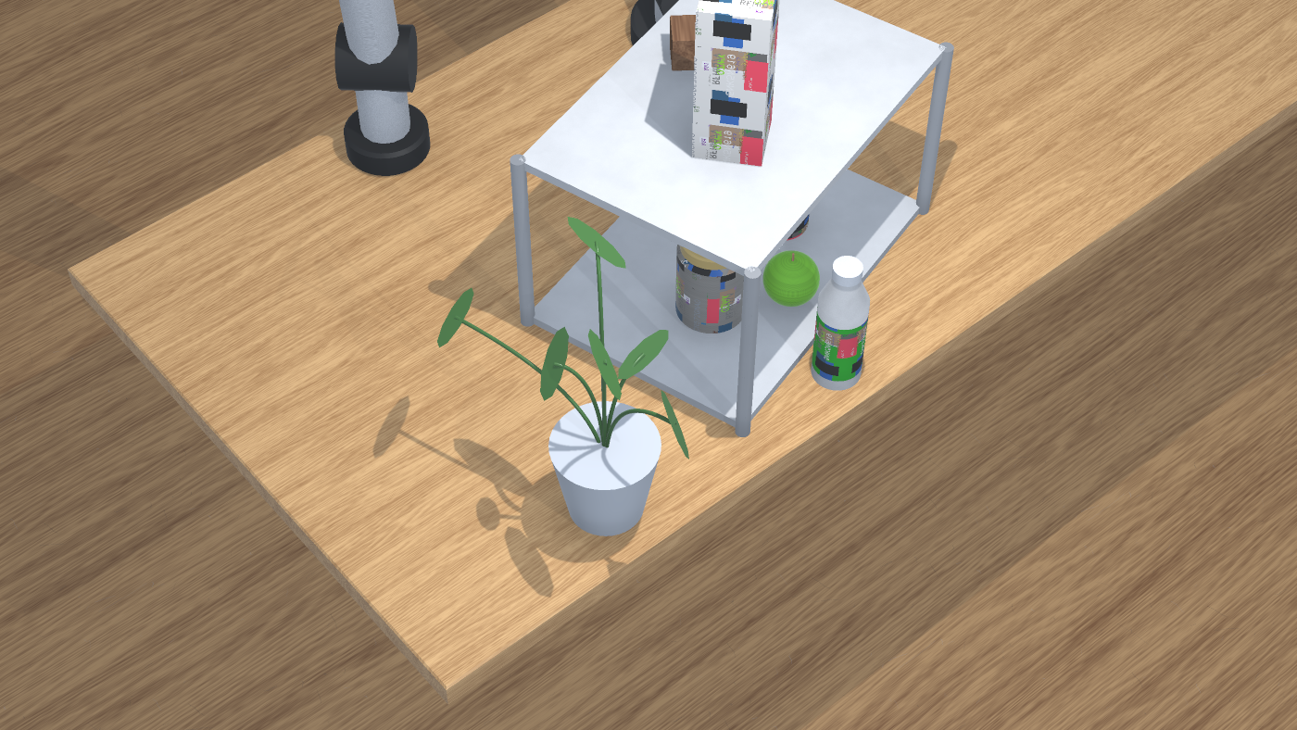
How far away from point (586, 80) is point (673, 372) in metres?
0.471

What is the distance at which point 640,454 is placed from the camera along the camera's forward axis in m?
1.933

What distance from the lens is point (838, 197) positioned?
7.467 feet

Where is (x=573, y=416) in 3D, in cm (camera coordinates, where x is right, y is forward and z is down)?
(-7.2, 196.3, 4.9)

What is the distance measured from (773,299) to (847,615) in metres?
0.686

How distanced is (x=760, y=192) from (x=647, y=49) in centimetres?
23.3

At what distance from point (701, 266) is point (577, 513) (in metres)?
0.289

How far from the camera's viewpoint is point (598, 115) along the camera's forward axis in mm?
2030

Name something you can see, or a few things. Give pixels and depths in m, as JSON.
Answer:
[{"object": "block", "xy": [682, 42], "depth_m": 2.043}, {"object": "bottle", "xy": [840, 326], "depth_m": 2.034}]

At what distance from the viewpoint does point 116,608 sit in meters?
2.699

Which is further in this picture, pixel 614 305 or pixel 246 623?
pixel 246 623

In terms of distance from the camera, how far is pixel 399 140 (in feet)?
7.538

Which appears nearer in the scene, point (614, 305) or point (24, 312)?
point (614, 305)

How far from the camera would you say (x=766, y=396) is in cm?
209.3

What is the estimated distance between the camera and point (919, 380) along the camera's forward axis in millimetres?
2957

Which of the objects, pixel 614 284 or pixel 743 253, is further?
pixel 614 284

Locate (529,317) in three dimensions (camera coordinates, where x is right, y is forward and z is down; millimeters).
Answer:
(-126, 2154, -50)

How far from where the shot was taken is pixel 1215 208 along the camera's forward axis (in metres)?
3.184
